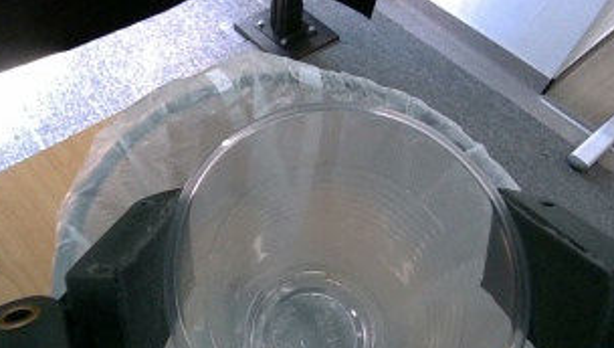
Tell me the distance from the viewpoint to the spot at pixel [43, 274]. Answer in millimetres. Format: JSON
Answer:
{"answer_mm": 453}
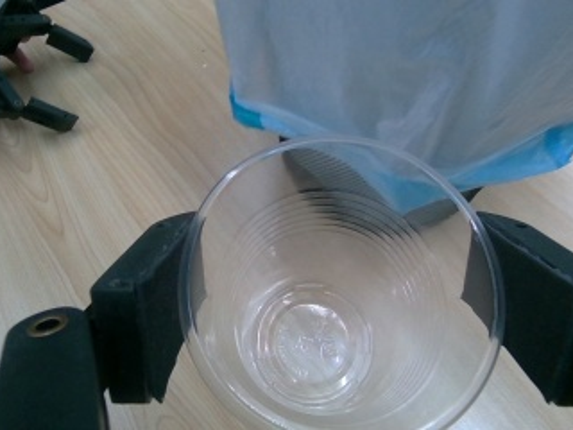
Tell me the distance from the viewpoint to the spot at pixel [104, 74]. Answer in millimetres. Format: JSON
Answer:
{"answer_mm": 415}
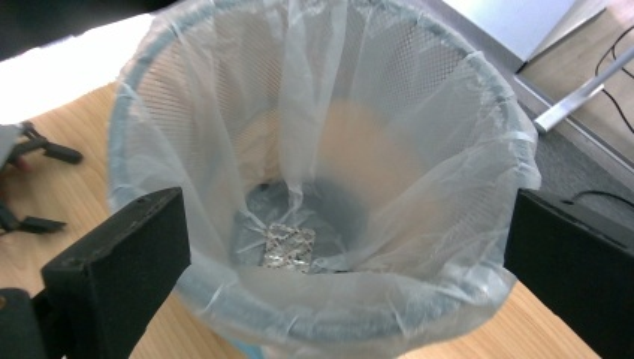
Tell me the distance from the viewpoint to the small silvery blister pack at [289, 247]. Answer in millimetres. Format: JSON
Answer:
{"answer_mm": 401}
